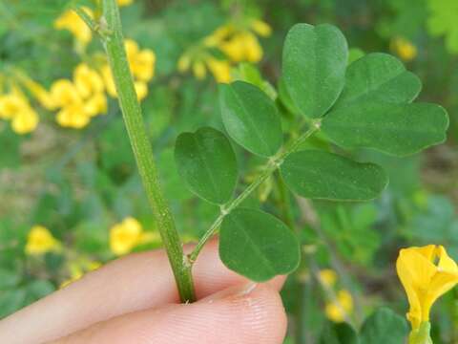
> What's the range from the camera to the green leaflet at (387, 126)?
About 6.9in
> What's the range from the camera to the spot at (125, 288)?
About 8.0in
> What's the range from the camera to the spot at (396, 126)?
About 6.8in
